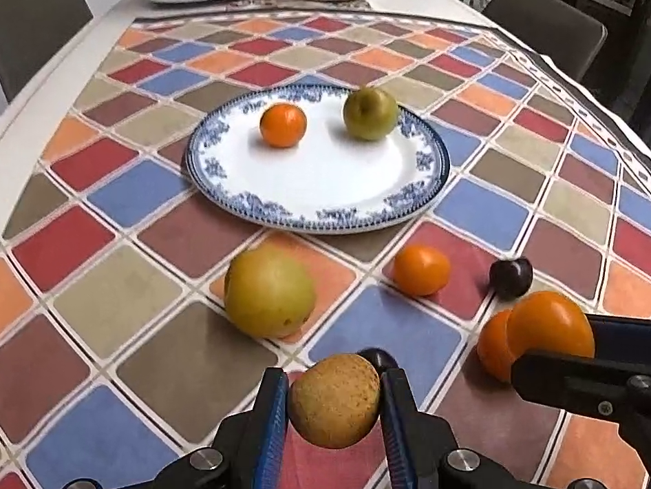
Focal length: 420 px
- If a level laser beam moves downward across the image from its top, which of the green fruit near (370, 114) or the small tan fruit near (336, 402) does it cross first?
= the green fruit
- To look directly at the chequered cloth near (119, 282), should a person facing the camera head-on turn right or left?
= right
- Would a camera move just long enough to touch the green fruit near (370, 114) be too short to touch the small tan fruit near (336, 402)?
= no
- Moving the chequered cloth near (119, 282) which way, right or left, would make it more off-centre in the picture?
= left
